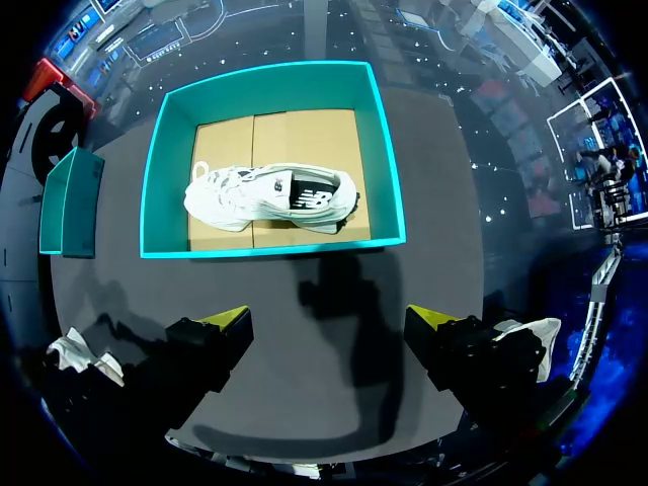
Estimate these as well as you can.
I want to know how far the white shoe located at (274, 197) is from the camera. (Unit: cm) Its depth is about 27 cm.
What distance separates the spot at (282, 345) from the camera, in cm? Approximately 36 cm.
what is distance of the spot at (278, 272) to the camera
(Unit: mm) Approximately 371 mm.
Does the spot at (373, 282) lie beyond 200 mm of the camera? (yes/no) Yes.
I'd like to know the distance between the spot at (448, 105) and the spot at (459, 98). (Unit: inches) Roughly 3 in.
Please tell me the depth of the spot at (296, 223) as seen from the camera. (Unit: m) The camera is 0.34 m from the spot at (296, 223).
